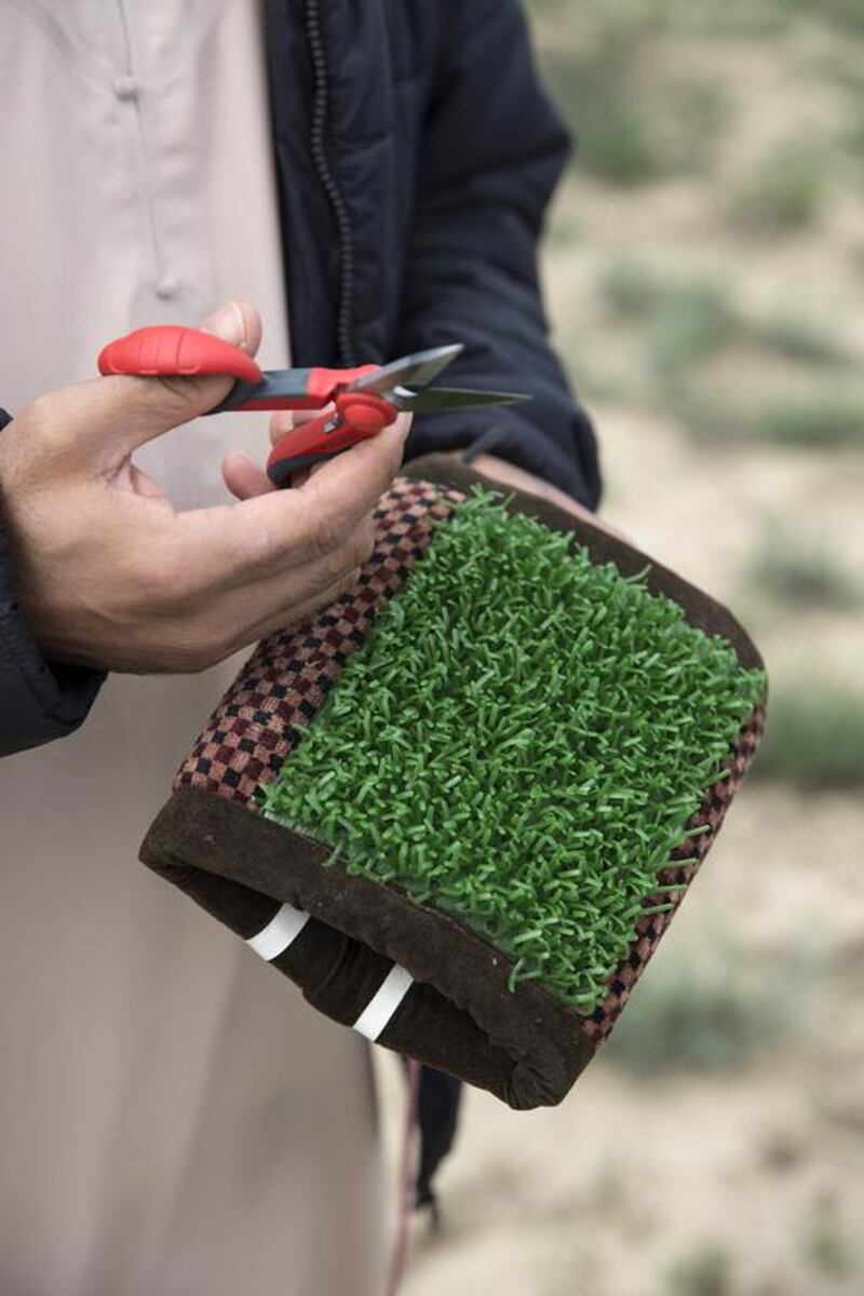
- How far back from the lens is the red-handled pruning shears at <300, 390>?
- The depth is 938 millimetres.
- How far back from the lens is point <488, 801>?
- The depth is 971 millimetres.
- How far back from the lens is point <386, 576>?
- The depth is 1030 millimetres.
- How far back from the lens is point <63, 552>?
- The depth is 938 millimetres.
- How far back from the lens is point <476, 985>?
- The depth is 958 millimetres.
